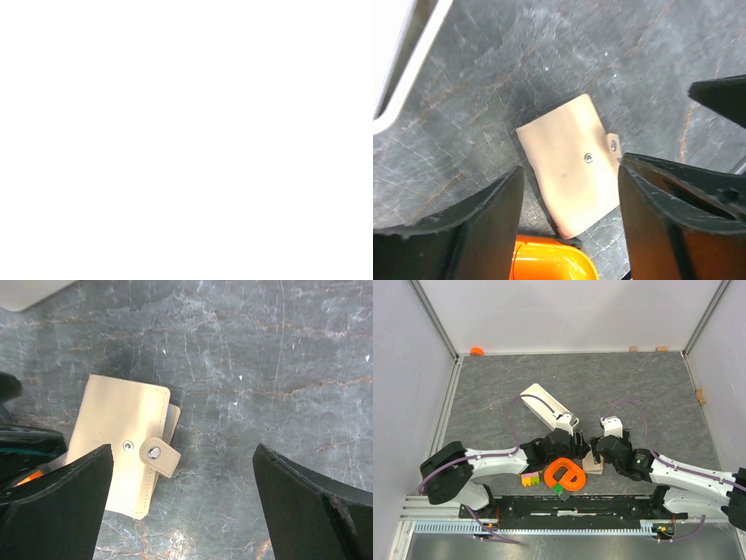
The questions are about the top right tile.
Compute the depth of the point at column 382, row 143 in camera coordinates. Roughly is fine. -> about 7 inches
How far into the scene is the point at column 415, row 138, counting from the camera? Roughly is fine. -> about 7 inches
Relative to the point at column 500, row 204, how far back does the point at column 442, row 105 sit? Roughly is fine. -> about 3 inches
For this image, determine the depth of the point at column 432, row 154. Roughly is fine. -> about 7 inches
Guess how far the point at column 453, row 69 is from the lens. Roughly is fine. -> about 8 inches
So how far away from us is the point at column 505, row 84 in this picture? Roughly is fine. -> about 8 inches
